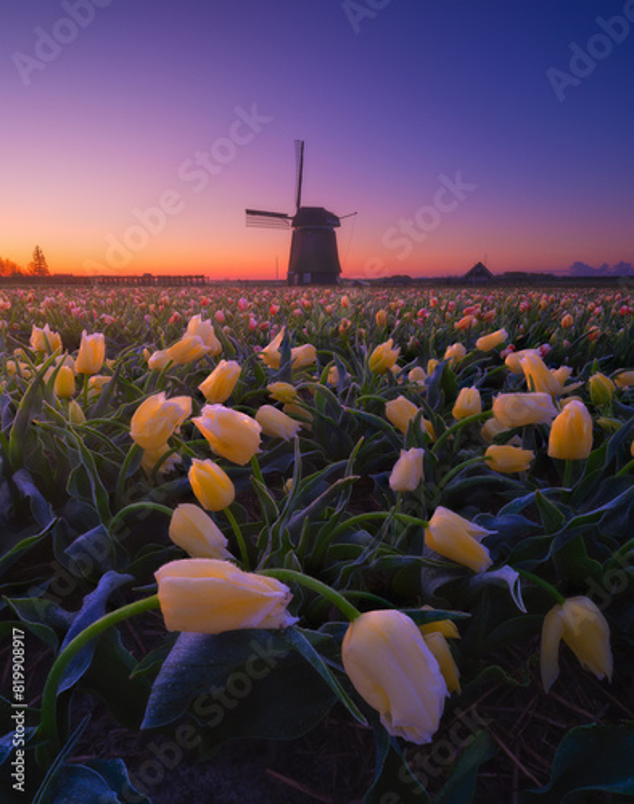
The distance of the tulip stem located at [65, 661] from the closed tulip bud located at [219, 597] is about 0.079 m.
The z-distance from the camera to the tulip stem located at [65, 661] is 0.280 m.
From the lens, the blurred tulip in foreground located at [395, 674] is about 0.277 m away.
The range from the camera to the closed tulip bud located at [219, 597] is 0.269 m.
